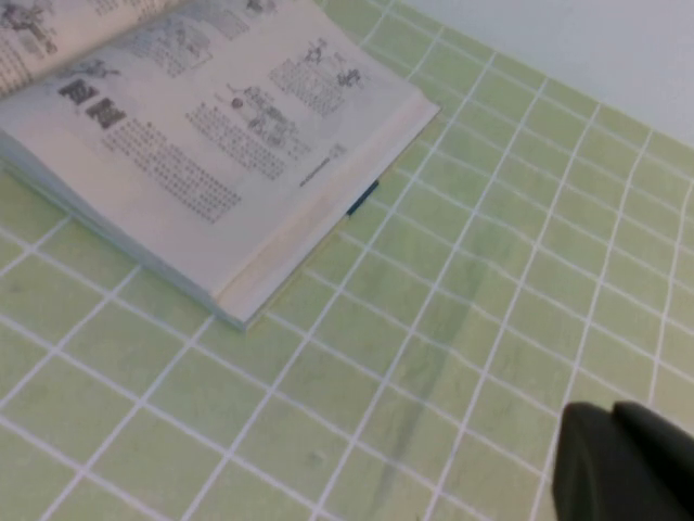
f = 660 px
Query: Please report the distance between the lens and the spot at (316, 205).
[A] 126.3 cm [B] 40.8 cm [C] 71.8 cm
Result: [B]
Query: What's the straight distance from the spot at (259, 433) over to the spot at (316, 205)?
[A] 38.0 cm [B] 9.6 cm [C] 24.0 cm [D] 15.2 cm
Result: [D]
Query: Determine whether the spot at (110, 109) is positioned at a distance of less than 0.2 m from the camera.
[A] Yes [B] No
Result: [B]
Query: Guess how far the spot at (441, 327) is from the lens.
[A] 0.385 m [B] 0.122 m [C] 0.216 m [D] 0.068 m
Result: [A]
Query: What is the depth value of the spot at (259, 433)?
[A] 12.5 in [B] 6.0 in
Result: [A]
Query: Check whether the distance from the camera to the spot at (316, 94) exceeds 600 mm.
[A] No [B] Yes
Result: [A]
